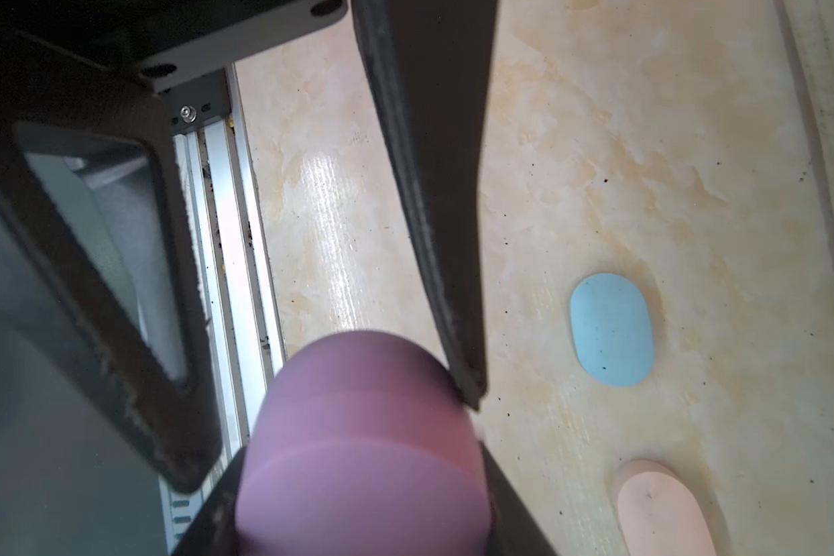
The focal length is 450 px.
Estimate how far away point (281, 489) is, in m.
0.071
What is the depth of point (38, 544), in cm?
39.6
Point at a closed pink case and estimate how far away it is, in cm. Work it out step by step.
Pixel: (666, 528)
Opposite edges: (625, 546), (704, 515)
Size in pixels = √((704 - 625)² + (546 - 515)²) = 85 px
Physical size ≈ 4.2 cm
Distance from the camera = focal length · physical size / size in pixels = 450 · 4.2 / 85 = 22.2 cm
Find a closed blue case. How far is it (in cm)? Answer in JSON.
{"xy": [613, 339], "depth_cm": 25.6}
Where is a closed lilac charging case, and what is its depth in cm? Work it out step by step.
Pixel: (361, 494)
Opposite edges: (241, 480), (486, 480)
Size in pixels = 486 - 241 = 245 px
Physical size ≈ 3.9 cm
Distance from the camera = focal length · physical size / size in pixels = 450 · 3.9 / 245 = 7.2 cm
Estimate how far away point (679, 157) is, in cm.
27.7
